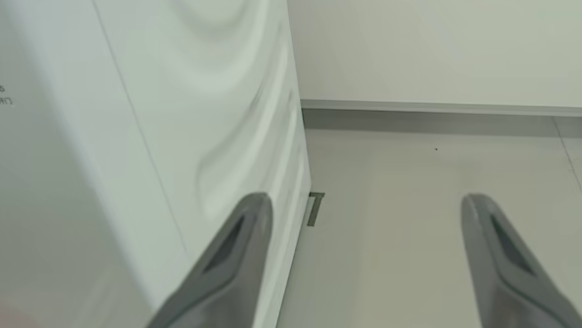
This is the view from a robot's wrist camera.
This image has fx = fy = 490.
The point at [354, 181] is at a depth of 88.1 centimeters.
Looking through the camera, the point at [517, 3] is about 74.8 centimeters away.
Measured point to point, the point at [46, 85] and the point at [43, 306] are 17.7 centimeters apart.
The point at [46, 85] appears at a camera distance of 24.2 centimeters.
